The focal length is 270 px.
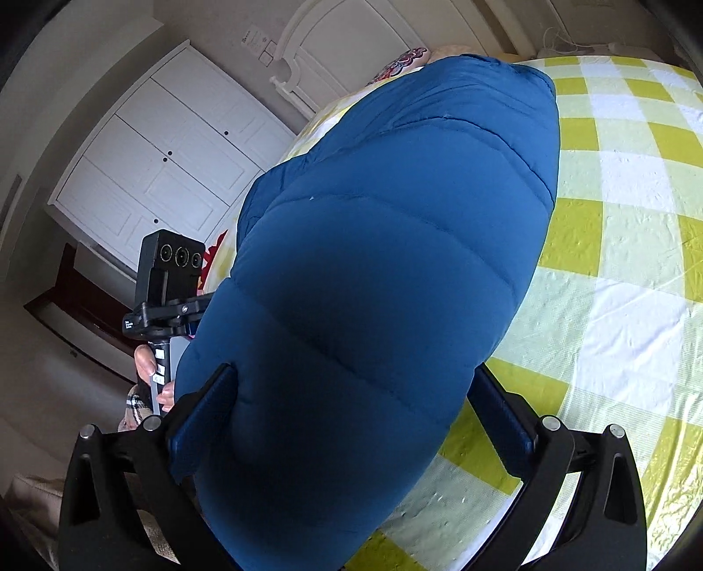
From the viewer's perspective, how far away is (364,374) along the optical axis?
0.087m

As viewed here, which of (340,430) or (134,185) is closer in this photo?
(340,430)

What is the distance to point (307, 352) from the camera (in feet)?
0.299

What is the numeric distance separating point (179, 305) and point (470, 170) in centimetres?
19.2

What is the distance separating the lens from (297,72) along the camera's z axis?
118.3cm

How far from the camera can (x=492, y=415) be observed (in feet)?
0.260

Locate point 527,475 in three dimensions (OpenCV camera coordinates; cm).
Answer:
(5.1, 5.5, 5.3)

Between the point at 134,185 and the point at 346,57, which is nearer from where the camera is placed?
the point at 346,57

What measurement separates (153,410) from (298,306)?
0.256 m

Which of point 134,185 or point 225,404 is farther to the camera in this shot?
point 134,185

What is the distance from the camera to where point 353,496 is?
0.078 meters

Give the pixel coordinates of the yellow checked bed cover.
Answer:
(624, 246)

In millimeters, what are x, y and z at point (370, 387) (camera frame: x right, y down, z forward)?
(6, 32, 86)

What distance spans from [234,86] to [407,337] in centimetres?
222.1

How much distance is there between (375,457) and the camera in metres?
0.082

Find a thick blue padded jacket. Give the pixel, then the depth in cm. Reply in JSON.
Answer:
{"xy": [387, 246], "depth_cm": 9.4}

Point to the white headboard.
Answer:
(352, 48)

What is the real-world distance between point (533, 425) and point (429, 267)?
0.065 m

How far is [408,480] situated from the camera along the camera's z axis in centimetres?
8.5

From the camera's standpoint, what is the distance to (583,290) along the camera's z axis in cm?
9.2
